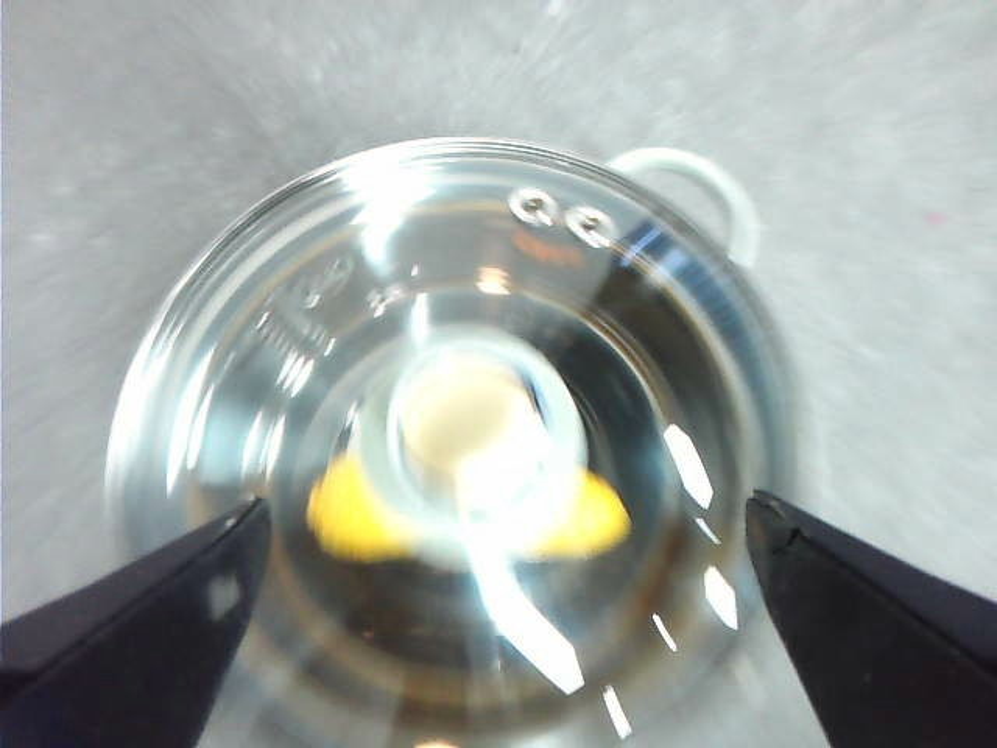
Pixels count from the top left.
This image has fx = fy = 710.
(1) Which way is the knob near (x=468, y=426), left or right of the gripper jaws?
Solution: left
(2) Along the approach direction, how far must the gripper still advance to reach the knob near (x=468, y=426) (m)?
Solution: roughly 0.062 m
